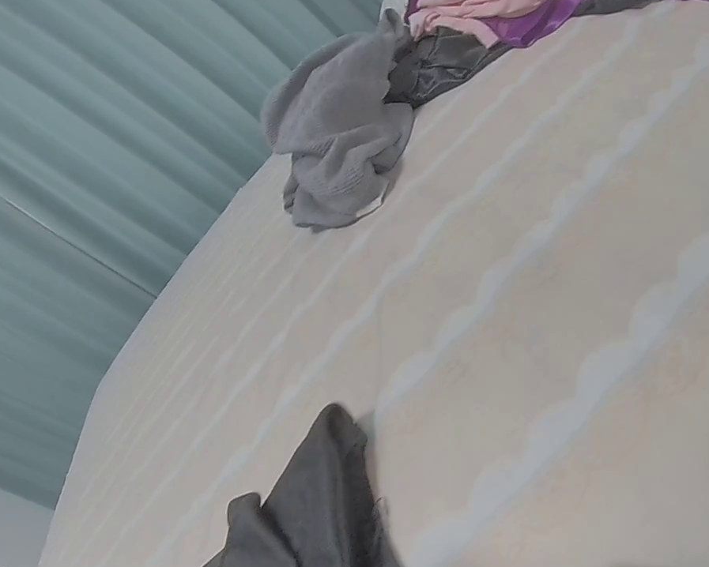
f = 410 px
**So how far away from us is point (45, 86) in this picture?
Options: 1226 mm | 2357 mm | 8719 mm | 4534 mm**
1226 mm

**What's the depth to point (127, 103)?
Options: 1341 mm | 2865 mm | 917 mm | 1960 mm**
1341 mm

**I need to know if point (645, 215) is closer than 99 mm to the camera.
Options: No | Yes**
No

